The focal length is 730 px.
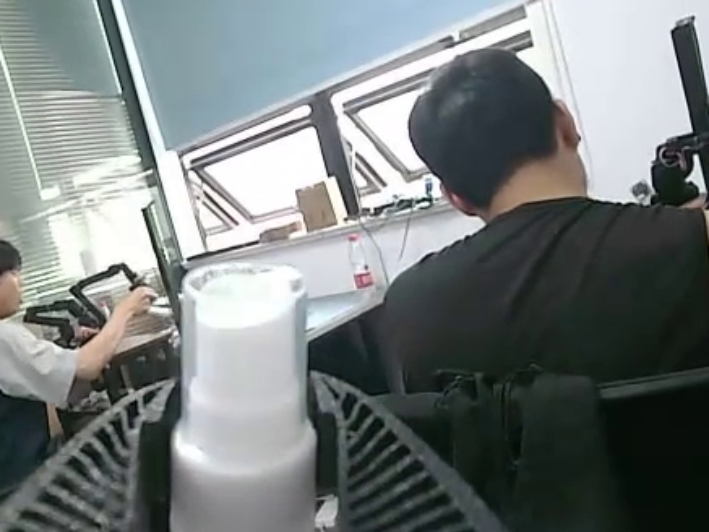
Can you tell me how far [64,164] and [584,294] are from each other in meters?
2.799

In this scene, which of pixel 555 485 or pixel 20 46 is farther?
pixel 20 46

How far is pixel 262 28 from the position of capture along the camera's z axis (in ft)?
8.974

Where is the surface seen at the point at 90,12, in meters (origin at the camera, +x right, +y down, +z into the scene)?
(-1.175, -1.132, 3.192)

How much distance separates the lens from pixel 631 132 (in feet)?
7.010

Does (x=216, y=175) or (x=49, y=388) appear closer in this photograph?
(x=49, y=388)

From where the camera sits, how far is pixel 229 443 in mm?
113

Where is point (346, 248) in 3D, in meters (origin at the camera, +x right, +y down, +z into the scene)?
(-0.029, -0.060, 2.598)

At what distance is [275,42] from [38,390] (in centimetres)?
155.7

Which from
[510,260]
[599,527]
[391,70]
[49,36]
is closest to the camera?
[599,527]

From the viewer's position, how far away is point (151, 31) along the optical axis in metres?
3.068

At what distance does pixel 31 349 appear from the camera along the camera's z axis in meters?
1.780

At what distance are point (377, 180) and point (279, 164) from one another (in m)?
0.460

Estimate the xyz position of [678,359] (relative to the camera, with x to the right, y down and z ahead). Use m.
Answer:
(0.265, 0.077, 0.635)

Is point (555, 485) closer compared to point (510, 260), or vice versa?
point (555, 485)

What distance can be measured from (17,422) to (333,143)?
4.984 ft

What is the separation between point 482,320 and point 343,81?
2016mm

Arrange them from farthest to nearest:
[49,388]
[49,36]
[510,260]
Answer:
[49,36] → [49,388] → [510,260]

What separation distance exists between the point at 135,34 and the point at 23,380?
6.199ft

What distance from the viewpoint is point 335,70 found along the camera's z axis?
102.65 inches

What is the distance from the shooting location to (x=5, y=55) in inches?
115.29

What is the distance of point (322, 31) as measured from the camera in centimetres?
259.1

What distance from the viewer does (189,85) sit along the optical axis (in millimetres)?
3025
